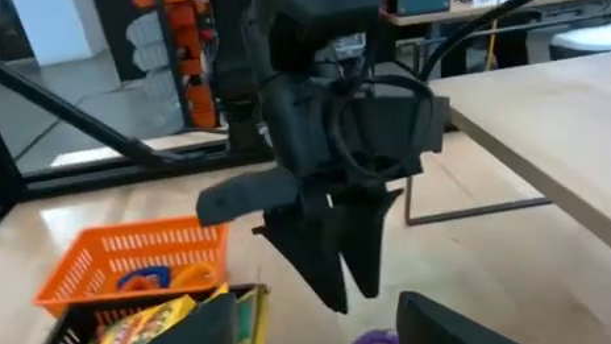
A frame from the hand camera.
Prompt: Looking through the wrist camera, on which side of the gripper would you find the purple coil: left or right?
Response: Right

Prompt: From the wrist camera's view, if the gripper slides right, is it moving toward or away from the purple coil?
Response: Toward

